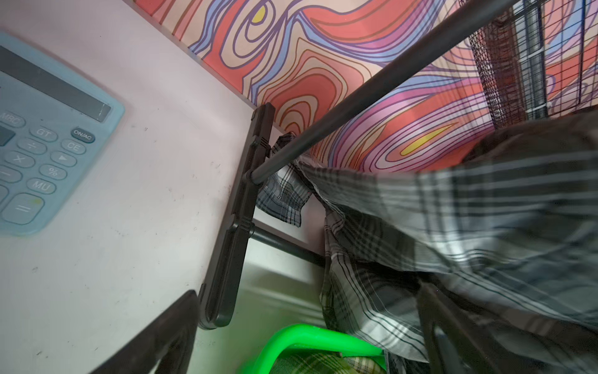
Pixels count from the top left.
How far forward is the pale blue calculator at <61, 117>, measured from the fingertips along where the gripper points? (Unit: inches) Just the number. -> 5.8
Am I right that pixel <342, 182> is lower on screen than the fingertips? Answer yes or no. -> no
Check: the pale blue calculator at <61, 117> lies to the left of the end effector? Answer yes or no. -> yes
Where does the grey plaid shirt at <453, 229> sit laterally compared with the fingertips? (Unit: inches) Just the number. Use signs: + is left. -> -4.9
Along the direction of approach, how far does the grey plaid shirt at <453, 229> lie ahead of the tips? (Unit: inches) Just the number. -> 2.9
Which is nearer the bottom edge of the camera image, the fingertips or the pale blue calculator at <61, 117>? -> the fingertips
